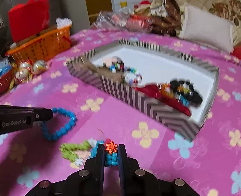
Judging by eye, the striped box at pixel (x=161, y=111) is 166 mm from the camera.
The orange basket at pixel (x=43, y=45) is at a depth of 436 mm.
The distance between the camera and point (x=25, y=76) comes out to 346 mm.
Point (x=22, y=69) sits 345 mm from the camera.
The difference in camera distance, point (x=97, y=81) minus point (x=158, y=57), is -120 mm.
